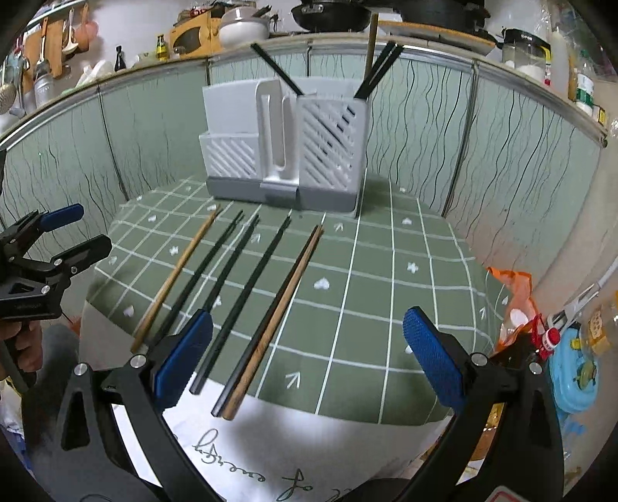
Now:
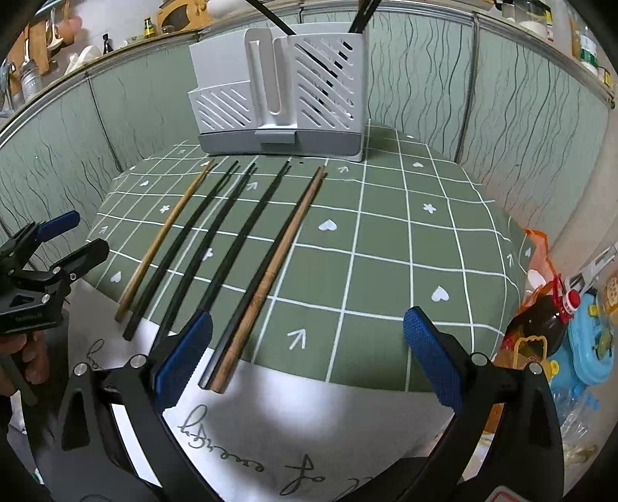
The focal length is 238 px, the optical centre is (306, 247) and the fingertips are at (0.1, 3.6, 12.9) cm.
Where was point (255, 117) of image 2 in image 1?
[261, 169]
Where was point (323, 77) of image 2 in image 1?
[326, 140]
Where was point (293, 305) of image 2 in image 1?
[290, 352]
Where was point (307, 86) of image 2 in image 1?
[311, 147]
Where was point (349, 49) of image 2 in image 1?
[352, 114]
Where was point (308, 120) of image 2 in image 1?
[310, 178]
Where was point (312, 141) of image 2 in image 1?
[312, 199]
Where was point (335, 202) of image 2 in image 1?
[329, 261]
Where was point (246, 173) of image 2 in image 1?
[250, 224]
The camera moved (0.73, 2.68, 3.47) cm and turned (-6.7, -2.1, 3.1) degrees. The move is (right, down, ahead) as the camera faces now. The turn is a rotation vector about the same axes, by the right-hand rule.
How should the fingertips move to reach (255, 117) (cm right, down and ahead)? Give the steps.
Same point in image 1: (261, 169)
Lens distortion: too large to triangulate
Depth: about 27.0 cm
Right of the camera: about -6.5 cm
Down from the camera: about -16.7 cm
From the fingertips = (right, down, depth) - fingertips = (-6.5, -16.7, 27.0) - (0.1, 3.6, 12.9) = (-6.6, -20.3, 14.1) cm
If I closed now, would that point be between the fingertips? no
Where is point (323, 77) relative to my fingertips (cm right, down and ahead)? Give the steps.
Same point in image 1: (326, 140)
Lens distortion: too large to triangulate
Depth: about 21.1 cm
Right of the camera: about 1.8 cm
Down from the camera: about -18.5 cm
From the fingertips = (right, down, depth) - fingertips = (1.8, -18.5, 21.1) - (0.1, 3.6, 12.9) = (1.7, -22.1, 8.2) cm
If I closed now, would that point be between the fingertips? no
